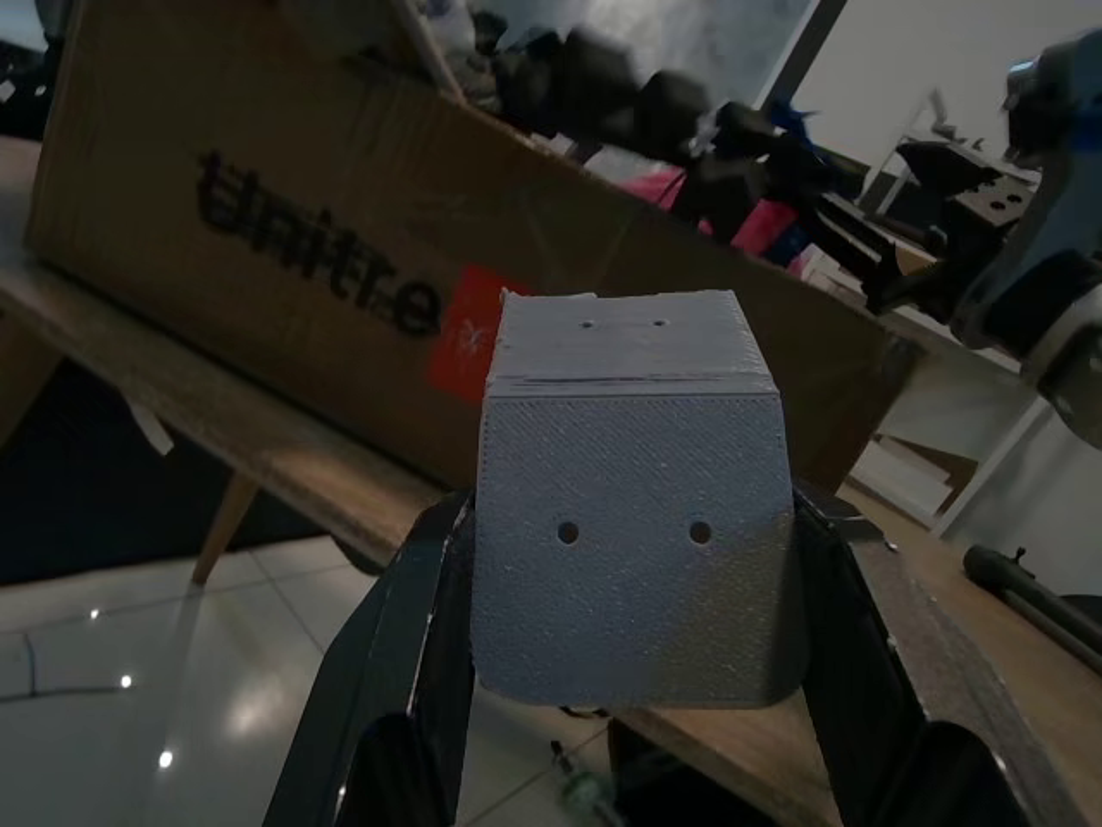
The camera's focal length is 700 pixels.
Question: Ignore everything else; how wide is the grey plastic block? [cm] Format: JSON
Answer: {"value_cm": 4.2}

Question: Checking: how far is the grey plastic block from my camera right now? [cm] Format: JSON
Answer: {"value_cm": 9.3}

